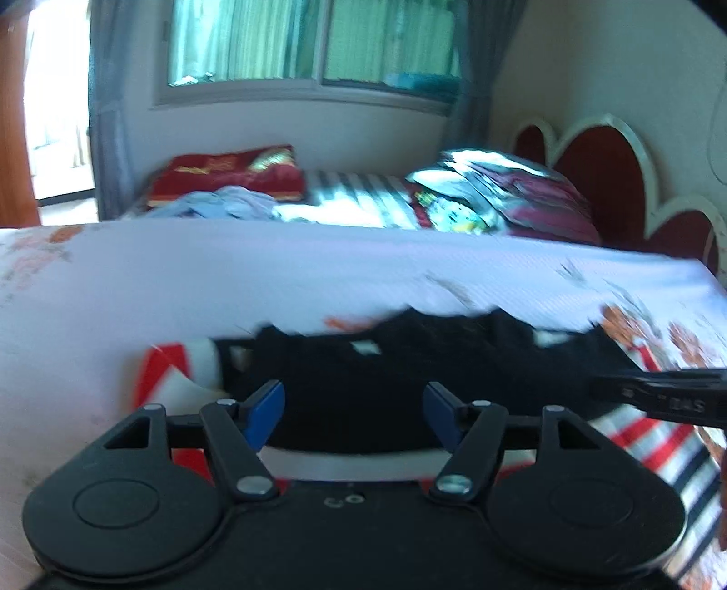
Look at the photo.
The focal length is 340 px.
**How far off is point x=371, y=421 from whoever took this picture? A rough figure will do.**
8 inches.

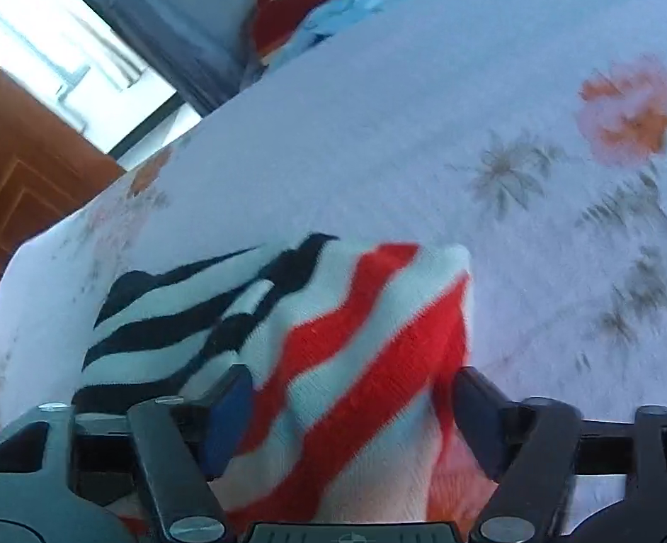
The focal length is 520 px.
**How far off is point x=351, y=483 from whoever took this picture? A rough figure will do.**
5 inches.

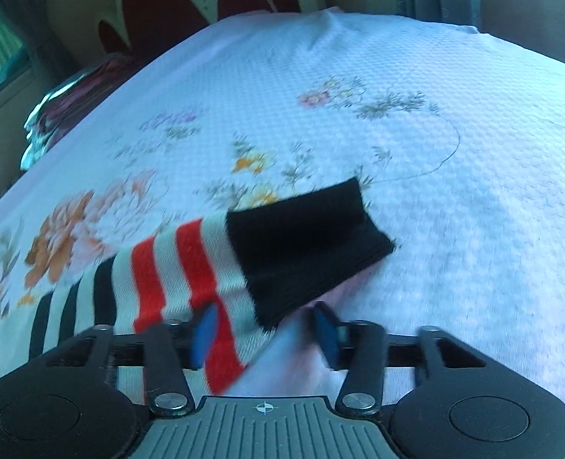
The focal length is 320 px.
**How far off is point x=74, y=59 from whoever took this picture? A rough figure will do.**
51 inches.

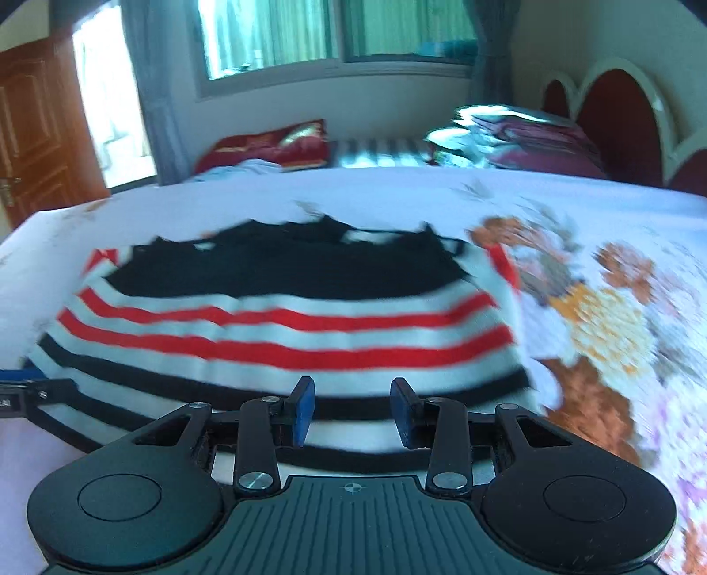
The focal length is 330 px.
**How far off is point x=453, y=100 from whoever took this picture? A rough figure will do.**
59 inches.

